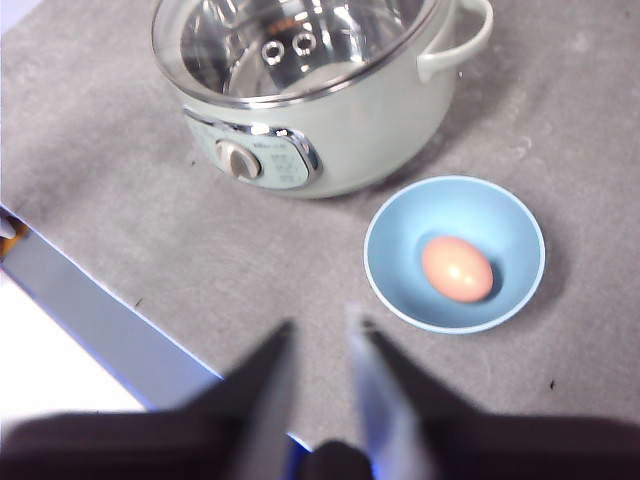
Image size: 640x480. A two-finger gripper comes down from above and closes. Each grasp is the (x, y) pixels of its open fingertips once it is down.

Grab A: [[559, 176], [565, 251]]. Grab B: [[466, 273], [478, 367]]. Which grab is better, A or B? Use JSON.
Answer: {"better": "B", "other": "misses"}

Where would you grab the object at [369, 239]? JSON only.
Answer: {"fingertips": [[356, 262], [444, 265]]}

